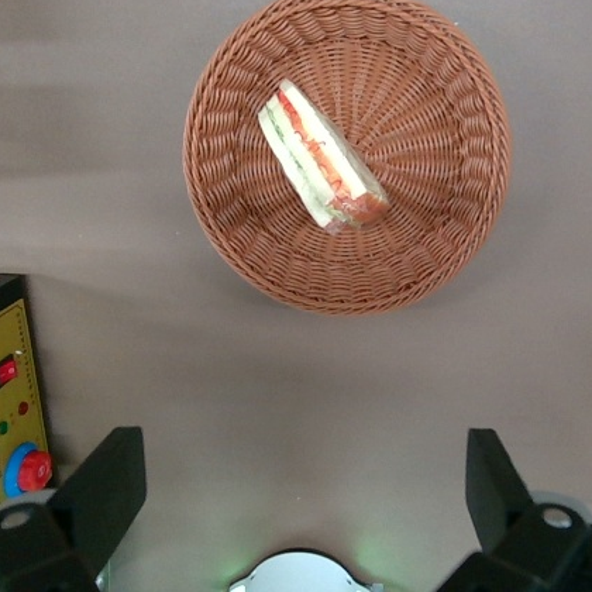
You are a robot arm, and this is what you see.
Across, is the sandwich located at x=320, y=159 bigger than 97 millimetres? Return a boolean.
False
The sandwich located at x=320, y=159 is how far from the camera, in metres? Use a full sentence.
The distance from the camera to the sandwich located at x=320, y=159 is 0.444 metres.
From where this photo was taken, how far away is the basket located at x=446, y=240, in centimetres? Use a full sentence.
The distance between the lens and the basket located at x=446, y=240 is 53.1 centimetres.
